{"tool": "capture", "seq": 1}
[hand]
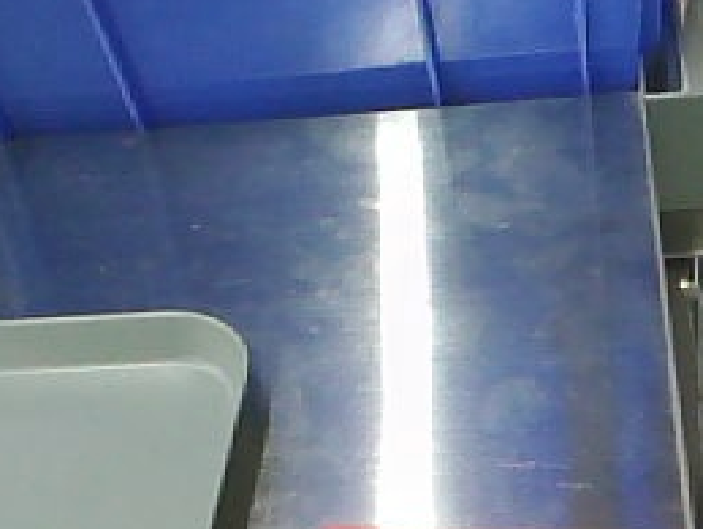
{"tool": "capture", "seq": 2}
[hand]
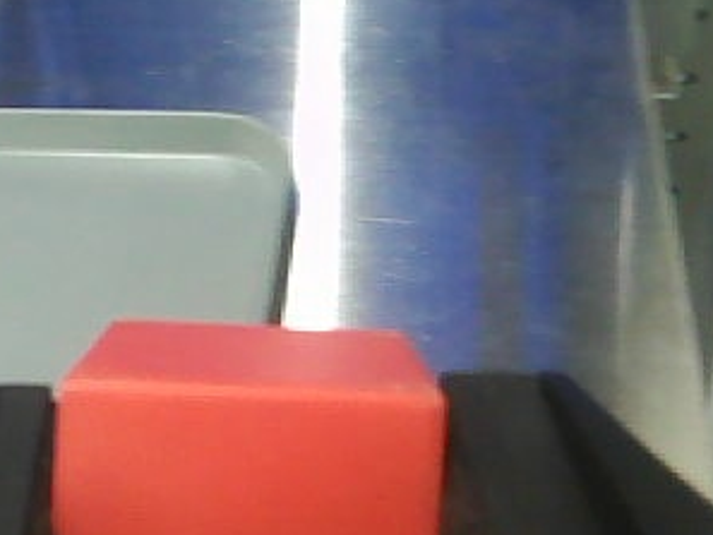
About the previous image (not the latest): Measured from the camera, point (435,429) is 16.8 in away.
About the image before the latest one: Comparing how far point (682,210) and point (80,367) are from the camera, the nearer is point (80,367).
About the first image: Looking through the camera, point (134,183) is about 22.5 in away.
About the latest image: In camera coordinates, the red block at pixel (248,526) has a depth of 4.1 in.
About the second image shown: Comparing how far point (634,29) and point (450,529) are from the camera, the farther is point (634,29).
